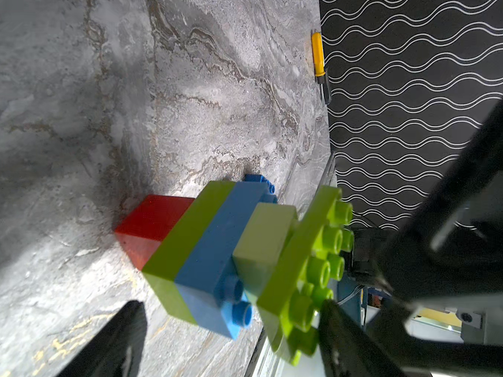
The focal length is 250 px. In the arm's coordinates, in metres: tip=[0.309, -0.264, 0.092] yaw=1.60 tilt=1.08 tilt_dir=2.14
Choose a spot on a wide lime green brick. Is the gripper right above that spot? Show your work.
Wide lime green brick: at (302, 271)
Where the gripper would land: (233, 314)
Gap right in the image ≈ 0.003 m
Gap up in the image ≈ 0.020 m
Image right, in the arm's axes = (cos(yaw), sin(yaw)) = (cos(1.60), sin(1.60)) = (-0.029, 1.000)
Image up, in the arm's axes = (-sin(yaw), cos(yaw)) = (-1.000, -0.029)
Move = gap right × image right + gap up × image up = 0.003 × (-0.029, 1.000) + 0.020 × (-1.000, -0.029) = (-0.020, 0.002) m
Target = tip + move = (0.309, -0.264) + (-0.020, 0.002) = (0.289, -0.262) m
Distance to move = √((-0.020)² + 0.002²) = 0.02010 m
Lined up (within 0.02 m)? 0.02010 ≥ 0.02, so no
